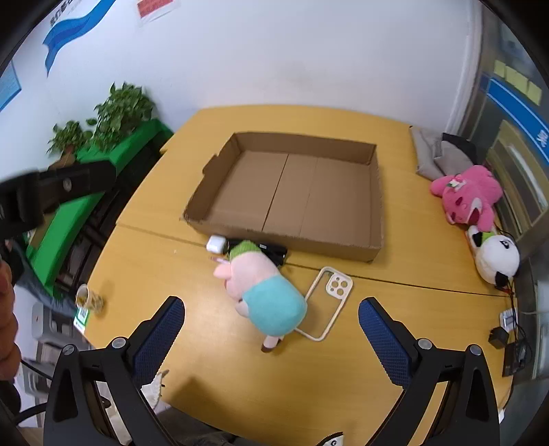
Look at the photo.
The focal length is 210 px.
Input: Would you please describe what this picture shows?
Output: A robot's black gripper is above a light wooden table holding an open, empty cardboard box, some plush toys and a white cable, with potted plants on a green surface to the left.
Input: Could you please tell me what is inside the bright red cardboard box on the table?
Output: The cardboard box is actually brown, and it's empty.
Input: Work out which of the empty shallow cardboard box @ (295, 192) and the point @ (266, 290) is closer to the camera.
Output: The point @ (266, 290).
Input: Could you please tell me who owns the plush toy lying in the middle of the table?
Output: I'm sorry, but the photo can't show who owns that plush toy.
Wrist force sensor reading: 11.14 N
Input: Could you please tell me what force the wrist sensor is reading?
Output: The wrist force sensor is reading 11.14 N.
